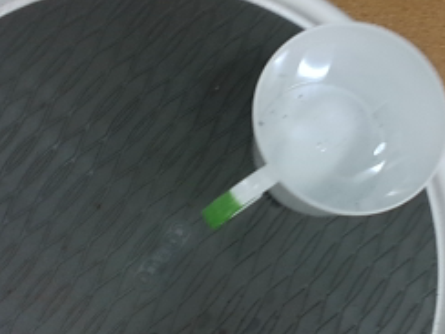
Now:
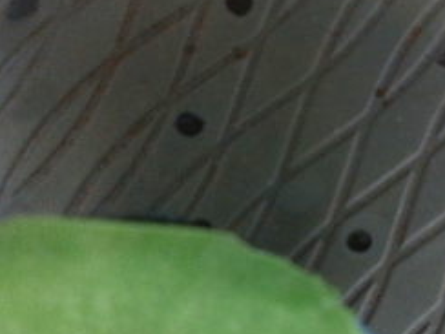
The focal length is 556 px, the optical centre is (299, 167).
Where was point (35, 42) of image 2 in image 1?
out of view
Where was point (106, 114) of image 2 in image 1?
out of view
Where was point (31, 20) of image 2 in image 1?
out of view
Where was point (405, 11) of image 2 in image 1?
out of view
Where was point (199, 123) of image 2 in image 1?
out of view
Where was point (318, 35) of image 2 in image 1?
out of view
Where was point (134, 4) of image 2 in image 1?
out of view
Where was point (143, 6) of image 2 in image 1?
out of view
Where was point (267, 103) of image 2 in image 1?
out of view
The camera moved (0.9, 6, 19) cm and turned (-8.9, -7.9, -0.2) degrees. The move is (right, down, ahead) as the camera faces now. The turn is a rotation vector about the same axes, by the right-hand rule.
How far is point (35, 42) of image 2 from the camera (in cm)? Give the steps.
Same point in image 1: out of view, so can't triangulate
Depth by eye ≈ 8.1 cm
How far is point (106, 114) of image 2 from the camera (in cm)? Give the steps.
Same point in image 1: out of view, so can't triangulate
Depth by eye ≈ 8.1 cm
